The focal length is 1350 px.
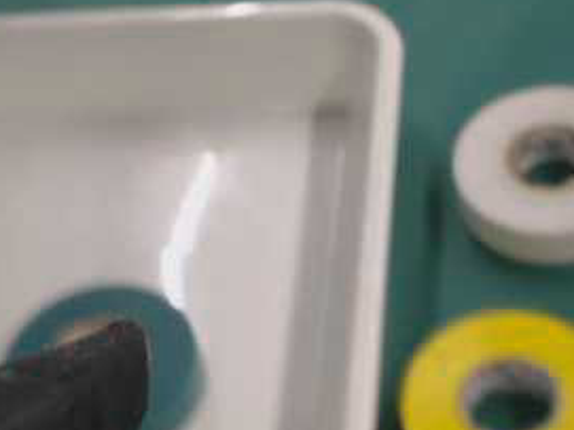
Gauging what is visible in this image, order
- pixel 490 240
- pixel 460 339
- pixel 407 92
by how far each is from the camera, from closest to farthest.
pixel 460 339, pixel 490 240, pixel 407 92

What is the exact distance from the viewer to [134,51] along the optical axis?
578 millimetres

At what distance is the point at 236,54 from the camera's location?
57.3 centimetres

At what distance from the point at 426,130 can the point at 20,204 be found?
0.17 metres

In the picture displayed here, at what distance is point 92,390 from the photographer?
0.476 feet

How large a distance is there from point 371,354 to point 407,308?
6.4 centimetres

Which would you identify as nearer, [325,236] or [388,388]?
[388,388]

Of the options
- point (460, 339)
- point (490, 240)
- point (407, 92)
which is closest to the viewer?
point (460, 339)

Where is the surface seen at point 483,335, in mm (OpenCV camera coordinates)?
(69, 42, 468)

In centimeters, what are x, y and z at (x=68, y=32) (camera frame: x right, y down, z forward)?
(-9.1, -7.6, 57.7)

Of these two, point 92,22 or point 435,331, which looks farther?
point 92,22

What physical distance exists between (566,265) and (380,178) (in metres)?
0.08

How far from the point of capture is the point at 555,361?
45.6cm

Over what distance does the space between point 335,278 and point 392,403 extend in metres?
0.06

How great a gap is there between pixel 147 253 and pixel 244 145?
0.215ft

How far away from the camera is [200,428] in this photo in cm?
48.2

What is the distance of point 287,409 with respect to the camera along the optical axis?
0.48 meters

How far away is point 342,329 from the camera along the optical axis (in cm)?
47.2

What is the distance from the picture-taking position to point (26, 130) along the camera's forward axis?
0.59 meters

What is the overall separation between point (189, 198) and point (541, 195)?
0.14 meters

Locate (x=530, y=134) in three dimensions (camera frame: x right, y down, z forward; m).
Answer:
(0.096, -0.032, 0.529)

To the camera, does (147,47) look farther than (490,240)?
Yes

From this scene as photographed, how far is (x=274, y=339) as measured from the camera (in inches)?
19.77
